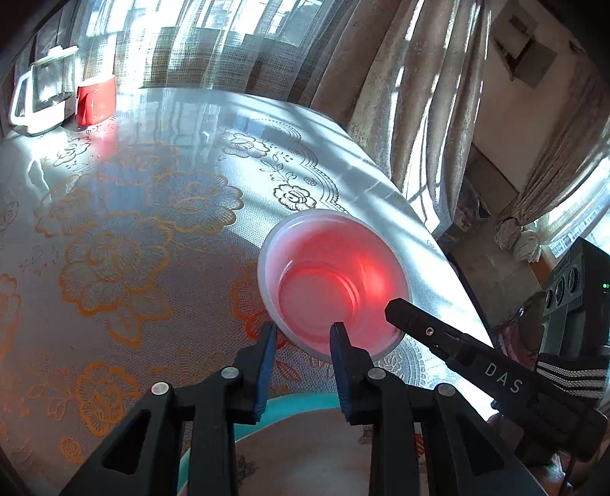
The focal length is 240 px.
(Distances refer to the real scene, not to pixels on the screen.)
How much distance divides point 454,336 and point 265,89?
982 mm

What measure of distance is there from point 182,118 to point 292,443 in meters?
0.484

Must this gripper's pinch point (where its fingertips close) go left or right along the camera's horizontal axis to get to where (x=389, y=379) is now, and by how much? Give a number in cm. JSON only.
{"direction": "right", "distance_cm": 3.1}

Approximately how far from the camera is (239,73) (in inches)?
24.75

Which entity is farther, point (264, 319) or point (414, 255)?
point (414, 255)

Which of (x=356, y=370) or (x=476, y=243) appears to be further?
(x=476, y=243)

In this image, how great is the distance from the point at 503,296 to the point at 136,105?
240.5cm

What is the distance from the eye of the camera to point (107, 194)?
18.3cm

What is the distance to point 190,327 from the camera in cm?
15.6

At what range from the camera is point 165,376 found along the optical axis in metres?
0.127

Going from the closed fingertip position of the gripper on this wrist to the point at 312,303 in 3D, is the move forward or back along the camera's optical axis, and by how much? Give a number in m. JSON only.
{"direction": "forward", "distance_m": 0.060}

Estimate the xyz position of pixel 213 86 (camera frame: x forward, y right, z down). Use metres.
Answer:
(0.612, -0.323, -0.647)

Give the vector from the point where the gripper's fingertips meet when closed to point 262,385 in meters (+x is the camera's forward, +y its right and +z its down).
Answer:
(-0.054, -0.015, 0.008)

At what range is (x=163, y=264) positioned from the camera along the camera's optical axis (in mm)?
174

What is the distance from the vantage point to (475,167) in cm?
150.9

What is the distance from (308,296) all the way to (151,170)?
241 millimetres

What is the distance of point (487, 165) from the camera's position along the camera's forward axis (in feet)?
4.600

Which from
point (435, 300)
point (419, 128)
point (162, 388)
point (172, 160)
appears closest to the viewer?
point (162, 388)

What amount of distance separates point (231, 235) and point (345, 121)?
81.3cm

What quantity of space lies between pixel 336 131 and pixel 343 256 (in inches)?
19.68

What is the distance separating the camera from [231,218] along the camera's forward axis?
0.232 metres

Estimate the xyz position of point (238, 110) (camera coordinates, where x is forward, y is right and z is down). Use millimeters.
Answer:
(418, -141, -341)

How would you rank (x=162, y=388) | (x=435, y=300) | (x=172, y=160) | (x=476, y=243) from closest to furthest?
1. (x=162, y=388)
2. (x=172, y=160)
3. (x=435, y=300)
4. (x=476, y=243)

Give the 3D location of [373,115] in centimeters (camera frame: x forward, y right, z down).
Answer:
(66.4, 24.5, -52.1)

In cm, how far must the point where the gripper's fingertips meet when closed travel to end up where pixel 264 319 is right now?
6.3

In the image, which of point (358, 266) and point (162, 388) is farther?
point (358, 266)

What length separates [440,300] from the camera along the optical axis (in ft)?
0.975
